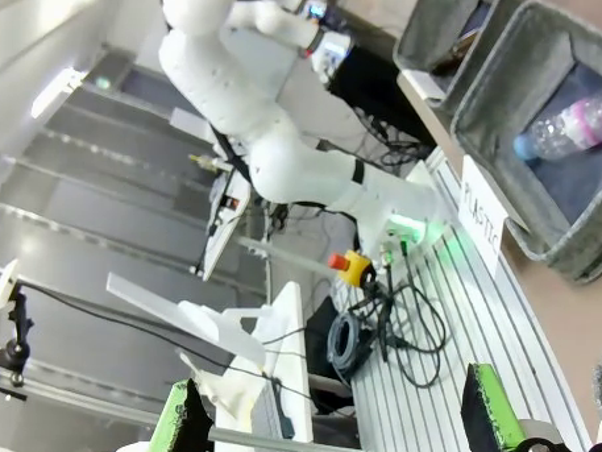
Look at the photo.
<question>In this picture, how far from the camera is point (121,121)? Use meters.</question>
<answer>4.763</answer>
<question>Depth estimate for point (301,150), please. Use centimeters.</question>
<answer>88.5</answer>
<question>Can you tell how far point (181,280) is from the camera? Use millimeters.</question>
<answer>3915</answer>
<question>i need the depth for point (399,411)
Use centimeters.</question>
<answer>85.5</answer>
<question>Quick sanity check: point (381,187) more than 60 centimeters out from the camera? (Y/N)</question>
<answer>Y</answer>
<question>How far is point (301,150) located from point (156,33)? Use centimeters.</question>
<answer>546.9</answer>
